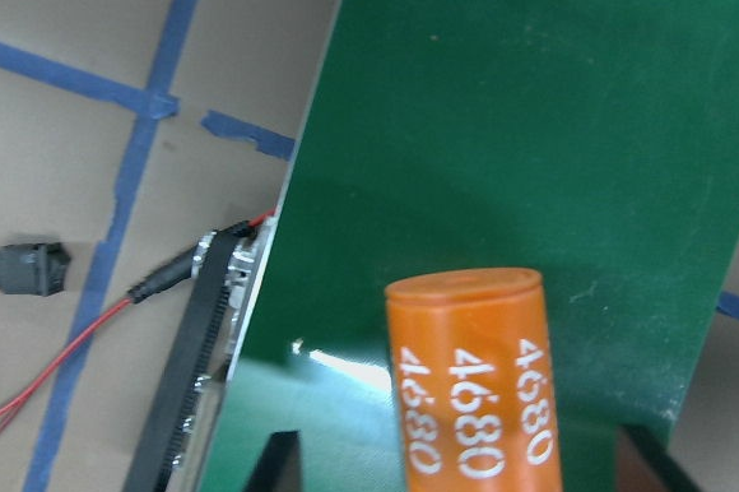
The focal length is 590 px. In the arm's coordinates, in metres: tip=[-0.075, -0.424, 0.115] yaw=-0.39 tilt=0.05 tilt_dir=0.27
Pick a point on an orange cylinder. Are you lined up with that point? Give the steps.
Orange cylinder: at (477, 413)
Spot straight below the gripper: (454, 448)
Error right in the image ~ 0.005 m
Error up in the image ~ 0.013 m
Image right, in the arm's axes = (cos(yaw), sin(yaw)) = (cos(-0.39), sin(-0.39)) = (0.925, -0.380)
Image up, in the arm's axes = (-sin(yaw), cos(yaw)) = (0.380, 0.925)
Move = error right * image right + error up * image up = 0.005 * (0.925, -0.380) + 0.013 * (0.380, 0.925) = (0.010, 0.010) m
Goal = tip + move = (-0.075, -0.424) + (0.010, 0.010) = (-0.065, -0.414) m
Distance to move = sqrt(0.010**2 + 0.010**2) = 0.014 m
Lined up (within 0.02 m)? 0.014 < 0.02, so yes
